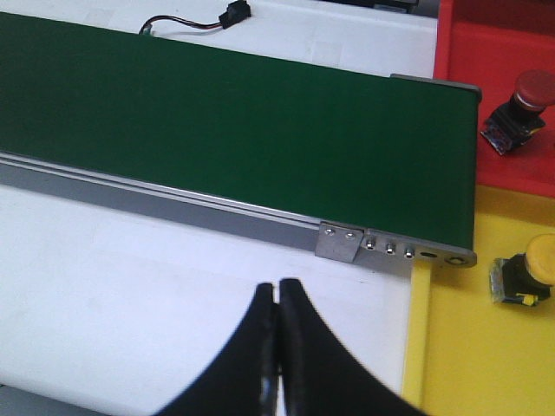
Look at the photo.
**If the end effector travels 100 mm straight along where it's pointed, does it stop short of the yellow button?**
Yep.

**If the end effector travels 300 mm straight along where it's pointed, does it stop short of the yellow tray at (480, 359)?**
Nope.

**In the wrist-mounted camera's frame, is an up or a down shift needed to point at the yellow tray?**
Down.

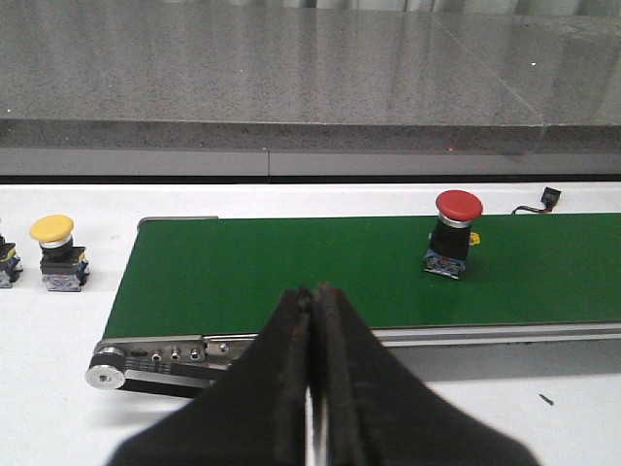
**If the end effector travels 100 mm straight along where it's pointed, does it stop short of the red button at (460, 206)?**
Yep.

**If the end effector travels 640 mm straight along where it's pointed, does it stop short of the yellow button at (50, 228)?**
Nope.

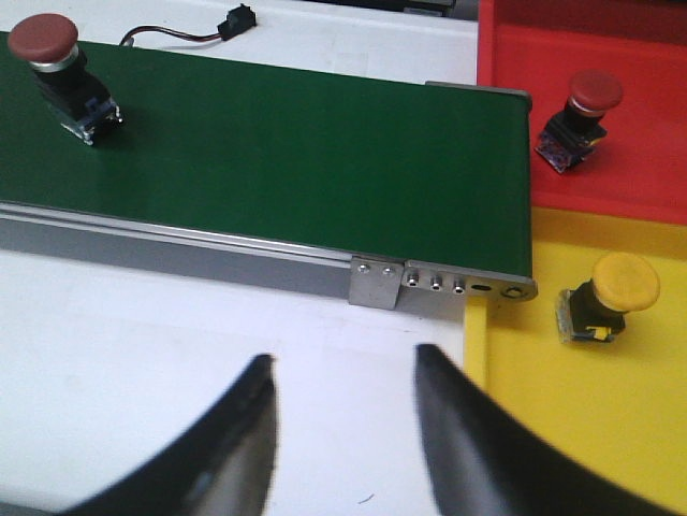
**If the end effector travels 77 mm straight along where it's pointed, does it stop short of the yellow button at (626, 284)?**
Yep.

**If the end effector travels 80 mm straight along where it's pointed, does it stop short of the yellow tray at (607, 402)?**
Yep.

